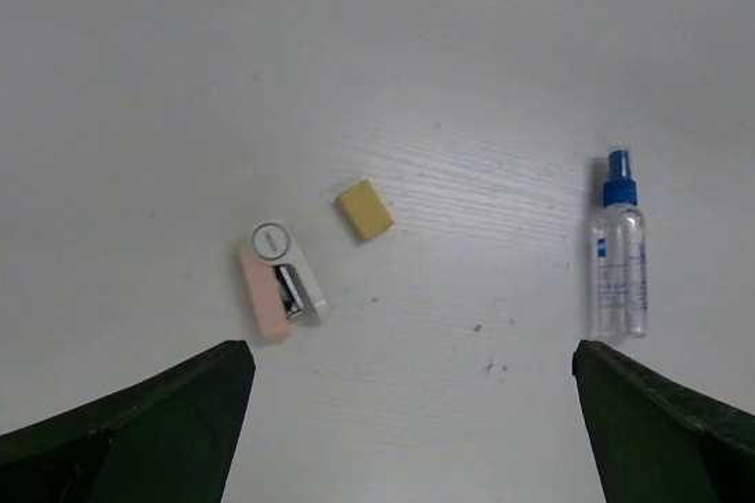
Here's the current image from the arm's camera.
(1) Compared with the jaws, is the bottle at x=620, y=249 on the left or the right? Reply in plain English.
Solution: Easy: right.
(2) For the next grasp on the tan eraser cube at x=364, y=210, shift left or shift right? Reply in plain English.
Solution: Should be left.
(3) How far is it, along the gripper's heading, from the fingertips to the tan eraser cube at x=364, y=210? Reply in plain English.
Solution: Approx. 164 millimeters.
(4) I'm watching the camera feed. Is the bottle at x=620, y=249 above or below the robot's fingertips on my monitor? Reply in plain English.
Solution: In the image, the bottle at x=620, y=249 is above the robot's fingertips.
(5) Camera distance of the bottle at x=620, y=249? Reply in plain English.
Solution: It's about 358 millimeters away.
